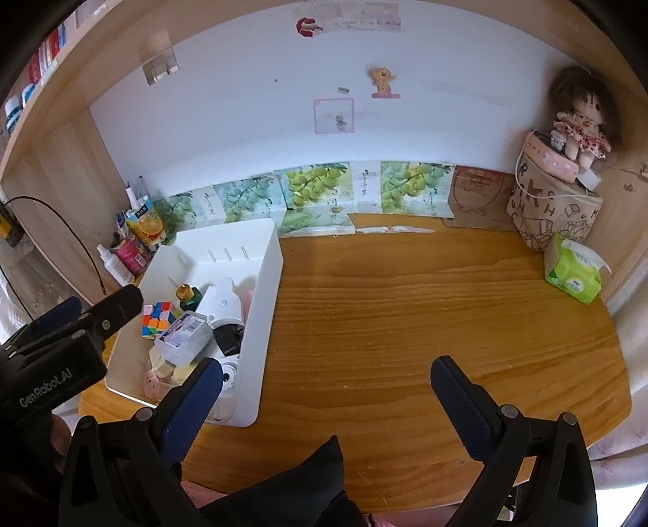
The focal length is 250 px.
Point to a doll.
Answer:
(585, 127)

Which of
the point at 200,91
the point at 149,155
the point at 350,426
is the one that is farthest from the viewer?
the point at 149,155

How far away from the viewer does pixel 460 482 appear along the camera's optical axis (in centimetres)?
19.9

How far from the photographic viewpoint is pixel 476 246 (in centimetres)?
41.4

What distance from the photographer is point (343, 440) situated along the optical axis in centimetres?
25.8

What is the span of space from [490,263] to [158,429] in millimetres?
488

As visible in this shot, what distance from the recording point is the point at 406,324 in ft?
1.12

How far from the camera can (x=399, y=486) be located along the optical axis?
0.698ft

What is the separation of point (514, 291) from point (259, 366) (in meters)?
0.42

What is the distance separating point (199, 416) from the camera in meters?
0.08

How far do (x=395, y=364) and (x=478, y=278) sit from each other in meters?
0.21

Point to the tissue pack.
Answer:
(573, 276)

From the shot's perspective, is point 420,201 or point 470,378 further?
point 420,201

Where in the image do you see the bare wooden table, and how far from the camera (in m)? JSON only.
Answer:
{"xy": [425, 316], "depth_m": 0.343}

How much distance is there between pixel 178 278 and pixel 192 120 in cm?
32.3

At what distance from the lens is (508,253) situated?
0.40m

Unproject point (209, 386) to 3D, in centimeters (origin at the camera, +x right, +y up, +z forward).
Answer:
(-5.0, -4.2, 9.2)

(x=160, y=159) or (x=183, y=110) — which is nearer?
(x=183, y=110)

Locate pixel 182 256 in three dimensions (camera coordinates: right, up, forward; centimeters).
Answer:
(-29.8, 6.0, 44.9)

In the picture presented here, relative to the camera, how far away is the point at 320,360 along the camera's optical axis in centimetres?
32.4
